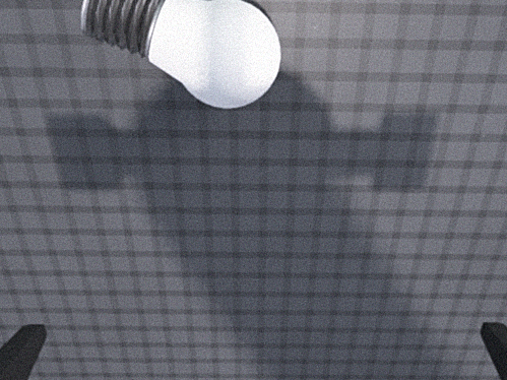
How much lateral travel brings the tool tip in line with pixel (189, 173)?
Left 1.5 inches.
how far should the hand go to the side and up or down to be in front of the bulb
Left 1.1 inches; up 2.3 inches.
Is the separation between pixel (404, 40) and the tool tip below 9.5 inches?
Yes.
What's the distance from the claw tips to pixel (81, 336)?
8.3 inches.
Please estimate how far the bulb lies ahead of the gripper tips along its pointing axis.
3.0 inches.
what's the forward distance to pixel (189, 173) from the fingertips along the gripper's axis
4.5 inches.
